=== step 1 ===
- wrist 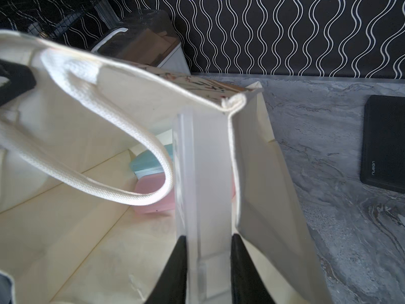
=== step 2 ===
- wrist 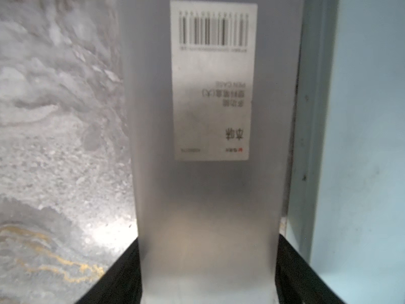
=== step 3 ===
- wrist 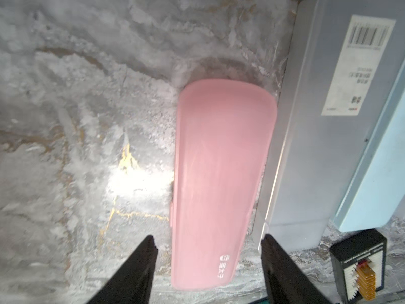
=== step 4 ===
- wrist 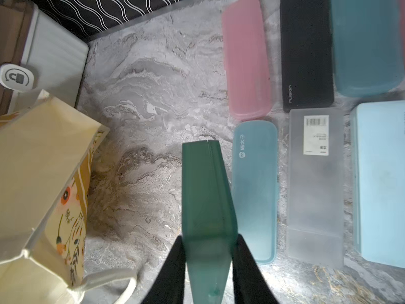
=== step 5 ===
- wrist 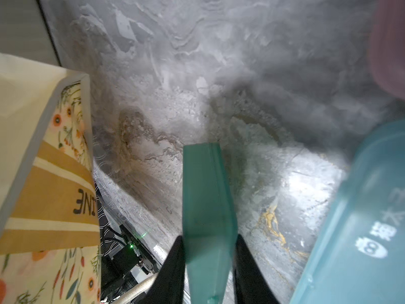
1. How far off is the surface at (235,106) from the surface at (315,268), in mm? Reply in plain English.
Roughly 114 mm in a straight line.
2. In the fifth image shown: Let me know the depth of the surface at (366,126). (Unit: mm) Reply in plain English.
About 75 mm.
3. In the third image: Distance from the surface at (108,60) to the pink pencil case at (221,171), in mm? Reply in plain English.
They're about 104 mm apart.
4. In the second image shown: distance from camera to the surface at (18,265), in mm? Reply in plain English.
The surface at (18,265) sits about 112 mm away.
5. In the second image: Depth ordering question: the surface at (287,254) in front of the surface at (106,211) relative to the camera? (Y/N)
Y.
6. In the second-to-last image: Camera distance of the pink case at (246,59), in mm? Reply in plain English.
Its depth is about 313 mm.
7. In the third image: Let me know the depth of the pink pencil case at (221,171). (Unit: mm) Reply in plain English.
133 mm or so.
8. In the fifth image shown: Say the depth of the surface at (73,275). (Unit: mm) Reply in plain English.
It's roughly 184 mm from the lens.
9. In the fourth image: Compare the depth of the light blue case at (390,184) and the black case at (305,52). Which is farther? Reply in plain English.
The black case.
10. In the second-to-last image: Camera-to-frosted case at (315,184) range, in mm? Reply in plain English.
Roughly 239 mm.
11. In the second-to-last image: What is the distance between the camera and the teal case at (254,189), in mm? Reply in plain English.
The camera is 280 mm from the teal case at (254,189).
